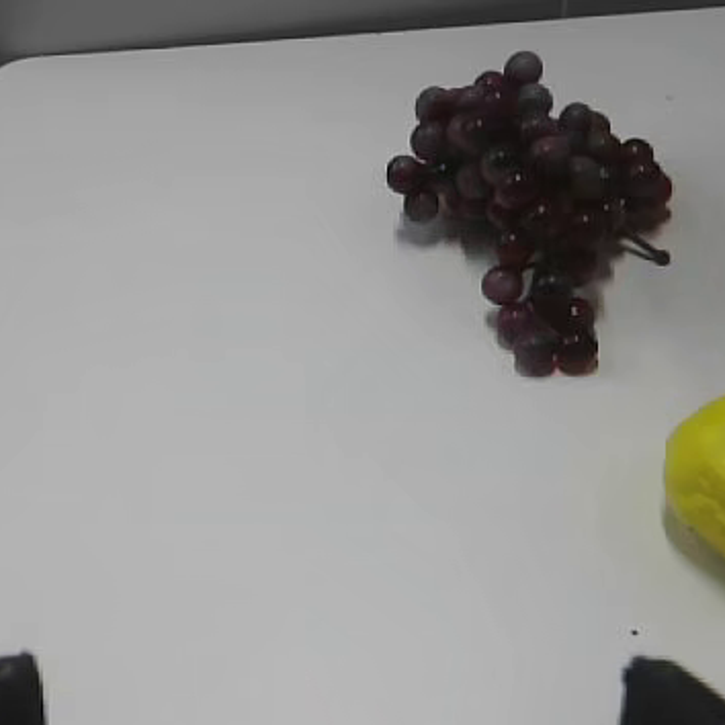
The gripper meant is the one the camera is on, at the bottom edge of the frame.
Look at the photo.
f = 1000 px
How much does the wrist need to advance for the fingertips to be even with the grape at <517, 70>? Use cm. Roughly 42.6 cm
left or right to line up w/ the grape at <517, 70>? Right
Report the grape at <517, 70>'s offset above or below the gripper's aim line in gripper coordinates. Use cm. 7.2 cm up
